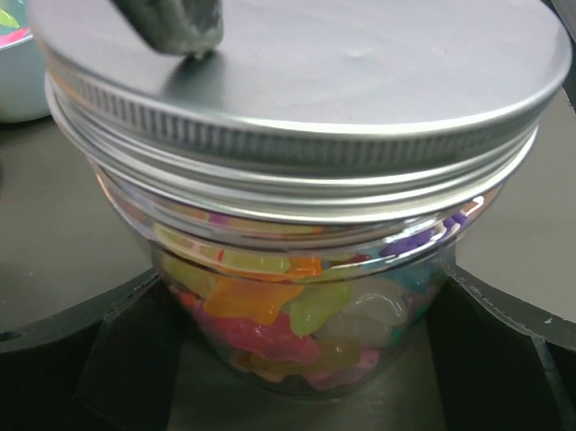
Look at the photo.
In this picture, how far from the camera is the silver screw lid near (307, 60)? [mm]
The silver screw lid near (307, 60) sits about 51 millimeters away.
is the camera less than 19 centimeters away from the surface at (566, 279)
Yep
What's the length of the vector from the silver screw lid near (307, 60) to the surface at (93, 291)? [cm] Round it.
13 centimeters
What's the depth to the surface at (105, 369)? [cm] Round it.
The camera is 9 centimeters from the surface at (105, 369).
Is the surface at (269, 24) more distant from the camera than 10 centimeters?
Nope
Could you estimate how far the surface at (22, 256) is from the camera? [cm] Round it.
Approximately 16 centimeters.
